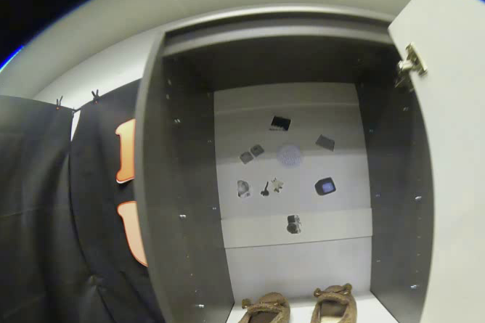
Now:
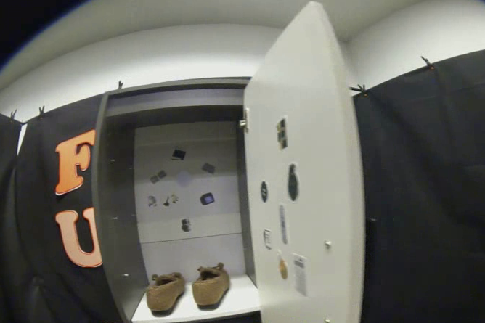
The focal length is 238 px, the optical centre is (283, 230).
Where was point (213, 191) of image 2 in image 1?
[333, 175]
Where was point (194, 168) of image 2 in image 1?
[304, 142]
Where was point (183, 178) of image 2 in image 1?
[289, 157]
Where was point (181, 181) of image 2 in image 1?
[286, 160]
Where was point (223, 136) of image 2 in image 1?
[344, 100]
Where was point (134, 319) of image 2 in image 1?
out of view
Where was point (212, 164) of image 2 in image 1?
[330, 137]
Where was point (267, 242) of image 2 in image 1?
out of view
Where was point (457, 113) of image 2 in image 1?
out of view
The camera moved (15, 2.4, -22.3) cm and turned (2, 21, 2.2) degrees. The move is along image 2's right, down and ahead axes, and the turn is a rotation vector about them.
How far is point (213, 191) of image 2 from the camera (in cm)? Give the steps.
In image 1: (333, 175)
Lens distortion: too large to triangulate
Estimated depth ≈ 77.1 cm
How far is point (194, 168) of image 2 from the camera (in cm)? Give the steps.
In image 1: (304, 142)
Lens distortion: too large to triangulate
Estimated depth ≈ 74.3 cm
